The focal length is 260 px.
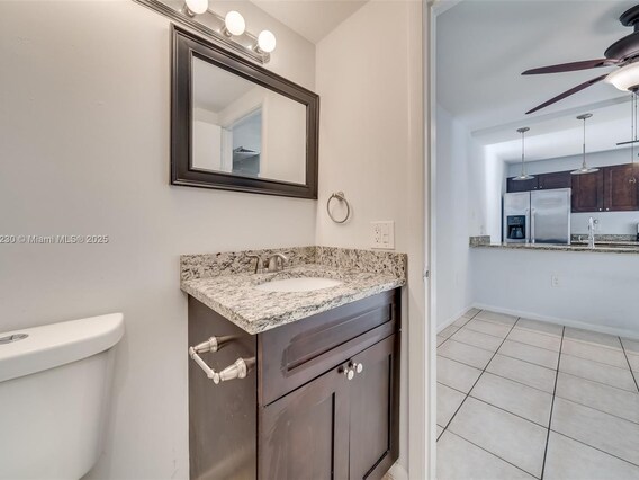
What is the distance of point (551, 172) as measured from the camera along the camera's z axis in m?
4.37

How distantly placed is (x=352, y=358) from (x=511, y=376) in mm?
1699

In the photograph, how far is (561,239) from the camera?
3705 millimetres

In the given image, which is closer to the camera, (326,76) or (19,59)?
(19,59)

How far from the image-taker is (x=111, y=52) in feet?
2.87

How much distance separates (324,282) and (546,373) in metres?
1.98

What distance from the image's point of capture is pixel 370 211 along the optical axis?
1.21 metres

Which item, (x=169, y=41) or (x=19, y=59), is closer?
(x=19, y=59)

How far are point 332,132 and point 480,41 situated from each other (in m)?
1.23

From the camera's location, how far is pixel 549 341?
237 centimetres

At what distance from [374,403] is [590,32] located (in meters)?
2.47

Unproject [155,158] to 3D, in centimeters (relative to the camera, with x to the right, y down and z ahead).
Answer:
(-60, -30, 96)

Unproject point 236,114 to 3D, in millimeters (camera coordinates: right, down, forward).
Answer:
(-369, -563, 1158)

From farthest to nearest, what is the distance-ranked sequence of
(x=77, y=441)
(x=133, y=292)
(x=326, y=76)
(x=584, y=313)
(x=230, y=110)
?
(x=584, y=313), (x=326, y=76), (x=230, y=110), (x=133, y=292), (x=77, y=441)

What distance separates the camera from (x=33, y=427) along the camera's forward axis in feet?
2.13

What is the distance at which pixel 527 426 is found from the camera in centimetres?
138

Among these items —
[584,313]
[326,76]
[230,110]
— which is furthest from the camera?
[584,313]

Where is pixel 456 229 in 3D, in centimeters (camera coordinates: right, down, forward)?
(156, -12, 288)

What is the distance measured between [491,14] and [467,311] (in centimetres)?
298

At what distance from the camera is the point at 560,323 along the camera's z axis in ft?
9.05

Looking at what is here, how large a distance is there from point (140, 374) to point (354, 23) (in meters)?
1.80

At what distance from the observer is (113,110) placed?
0.87m

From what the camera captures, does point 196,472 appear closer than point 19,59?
No
